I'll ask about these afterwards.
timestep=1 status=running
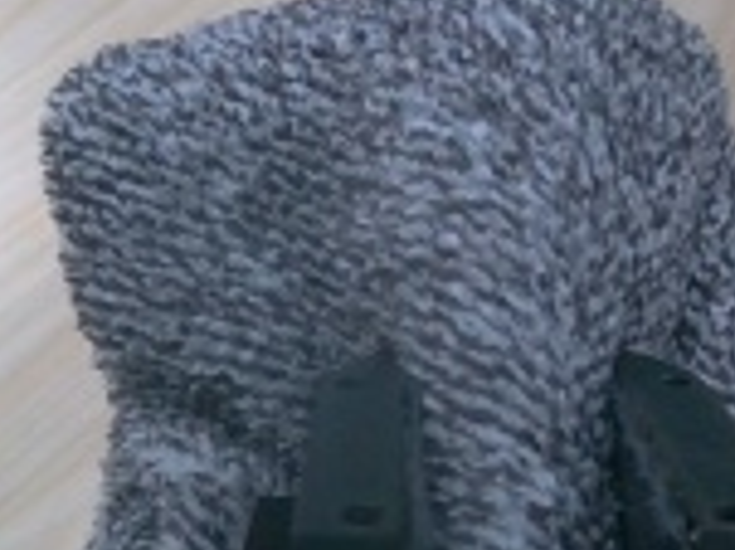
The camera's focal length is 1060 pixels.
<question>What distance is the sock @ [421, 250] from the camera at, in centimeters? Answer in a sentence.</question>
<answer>The distance from the camera to the sock @ [421, 250] is 8.7 cm.</answer>
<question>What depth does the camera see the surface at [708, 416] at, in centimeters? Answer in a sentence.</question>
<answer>The image puts the surface at [708, 416] at a depth of 8.3 cm.</answer>
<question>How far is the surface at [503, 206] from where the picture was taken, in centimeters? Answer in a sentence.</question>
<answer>In camera coordinates, the surface at [503, 206] has a depth of 8.8 cm.</answer>
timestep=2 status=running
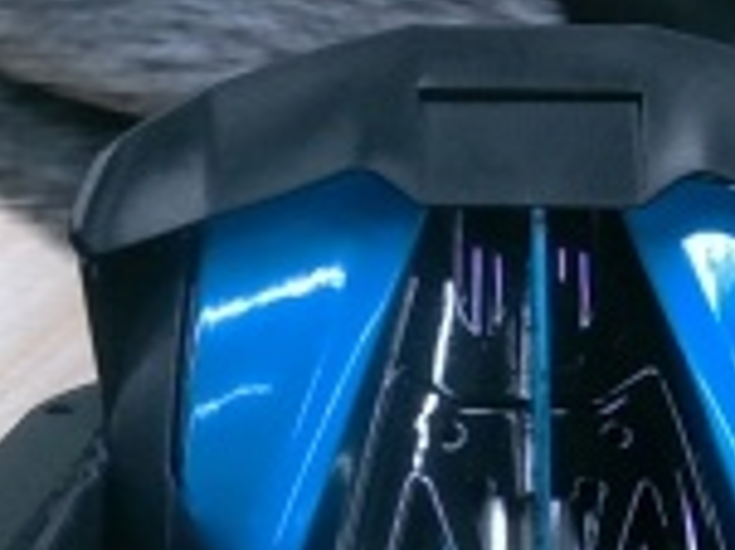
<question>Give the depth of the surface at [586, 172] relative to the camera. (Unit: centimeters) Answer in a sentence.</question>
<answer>The scene depth at the surface at [586, 172] is 7.5 cm.</answer>
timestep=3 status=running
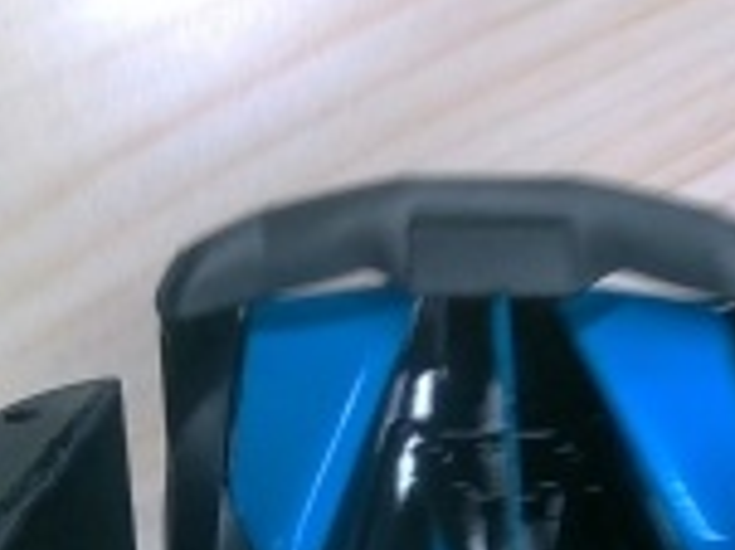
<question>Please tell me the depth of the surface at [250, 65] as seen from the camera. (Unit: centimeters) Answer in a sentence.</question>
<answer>The distance from the camera to the surface at [250, 65] is 17.0 cm.</answer>
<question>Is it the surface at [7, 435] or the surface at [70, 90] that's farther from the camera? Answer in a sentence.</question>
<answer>Comparing the surface at [7, 435] with the surface at [70, 90], the object at greater depth is the surface at [70, 90].</answer>
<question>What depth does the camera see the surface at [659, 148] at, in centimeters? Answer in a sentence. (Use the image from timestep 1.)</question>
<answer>The scene depth at the surface at [659, 148] is 9.9 cm.</answer>
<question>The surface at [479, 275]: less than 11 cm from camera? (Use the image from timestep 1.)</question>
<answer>yep</answer>
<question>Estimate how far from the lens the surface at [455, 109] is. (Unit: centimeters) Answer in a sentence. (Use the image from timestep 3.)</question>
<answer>The surface at [455, 109] sits 16.5 cm from the camera.</answer>
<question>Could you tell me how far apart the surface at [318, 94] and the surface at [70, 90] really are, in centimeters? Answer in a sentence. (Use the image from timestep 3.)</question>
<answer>A straight line from the surface at [318, 94] to the surface at [70, 90] would be 3.8 cm long.</answer>
